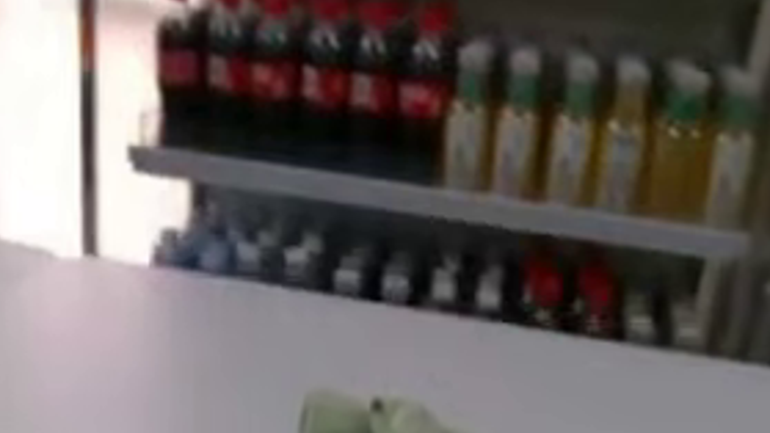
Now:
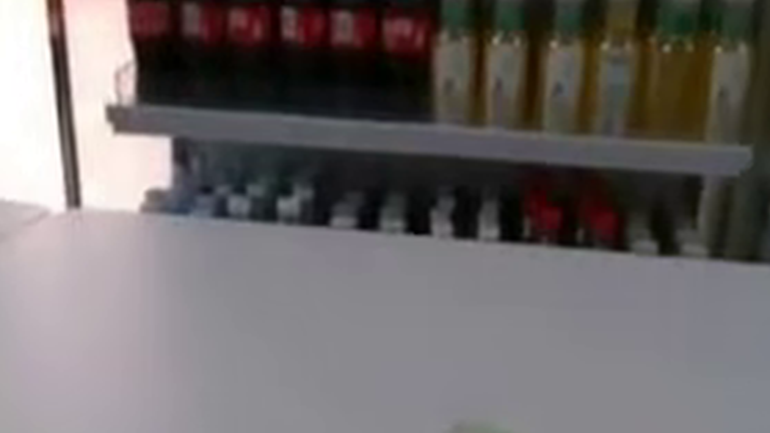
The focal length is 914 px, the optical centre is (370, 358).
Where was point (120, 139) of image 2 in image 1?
[139, 178]
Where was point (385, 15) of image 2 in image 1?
[403, 81]
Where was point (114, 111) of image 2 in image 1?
[136, 152]
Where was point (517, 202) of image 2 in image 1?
[520, 268]
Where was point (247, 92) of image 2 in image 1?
[265, 145]
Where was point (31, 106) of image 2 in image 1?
[58, 138]
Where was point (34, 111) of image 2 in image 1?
[60, 143]
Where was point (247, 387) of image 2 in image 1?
out of view
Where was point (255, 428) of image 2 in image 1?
out of view
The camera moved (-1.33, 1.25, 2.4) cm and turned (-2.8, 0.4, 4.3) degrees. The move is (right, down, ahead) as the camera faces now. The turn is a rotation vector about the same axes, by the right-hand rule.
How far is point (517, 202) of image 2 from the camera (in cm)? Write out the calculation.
Match in image 1: (520, 268)
Lens distortion: small
Corrected for the turn = (520, 268) rotated by (2.8, -0.4, -4.3) degrees = (506, 212)
Disparity in x = 506 − 517 = -11 px
Pixels from centre = 506 − 370 = 136 px
Depth = (focal length × move right − pixels from centre × move ahead) ÷ disparity = (914 × (-1.33) − 136 × 2.4) ÷ (-11) = (-1215.62 − 326.4) ÷ (-11) = -1542.02 ÷ (-11) = 140.2 cm
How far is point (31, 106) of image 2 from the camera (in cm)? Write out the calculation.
Match in image 1: (58, 138)
Lens distortion: small
Corrected for the turn = (58, 138) rotated by (2.8, -0.4, -4.3) degrees = (29, 114)
Disparity in y = 114 − 106 = 8 px, too small to triangulate
Depth by eye ≈ 199.5 cm
